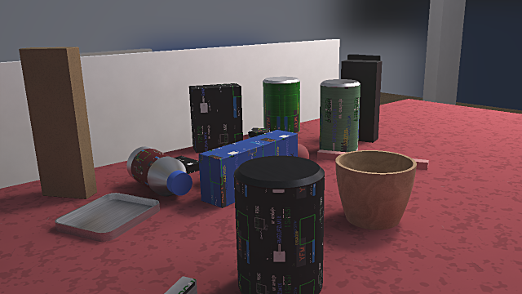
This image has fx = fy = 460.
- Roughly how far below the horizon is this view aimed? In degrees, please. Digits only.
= 16
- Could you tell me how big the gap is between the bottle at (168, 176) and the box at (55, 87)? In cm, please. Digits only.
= 4.5
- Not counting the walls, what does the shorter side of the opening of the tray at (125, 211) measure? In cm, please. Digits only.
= 8.0
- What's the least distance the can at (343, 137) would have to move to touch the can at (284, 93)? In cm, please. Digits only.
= 10.3
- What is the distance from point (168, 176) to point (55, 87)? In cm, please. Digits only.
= 17.9
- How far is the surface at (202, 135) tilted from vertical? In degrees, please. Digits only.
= 0
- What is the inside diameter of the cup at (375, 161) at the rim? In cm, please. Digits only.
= 8.1
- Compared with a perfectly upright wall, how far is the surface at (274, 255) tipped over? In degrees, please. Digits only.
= 0
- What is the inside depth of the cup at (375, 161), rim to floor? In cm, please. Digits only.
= 6.6
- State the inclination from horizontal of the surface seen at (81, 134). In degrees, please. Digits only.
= 89
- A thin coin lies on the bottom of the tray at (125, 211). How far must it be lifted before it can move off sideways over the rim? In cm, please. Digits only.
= 0.9
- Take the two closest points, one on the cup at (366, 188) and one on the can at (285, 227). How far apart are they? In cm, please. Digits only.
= 9.6
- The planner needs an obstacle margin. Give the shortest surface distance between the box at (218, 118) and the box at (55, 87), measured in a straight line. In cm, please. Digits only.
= 21.3
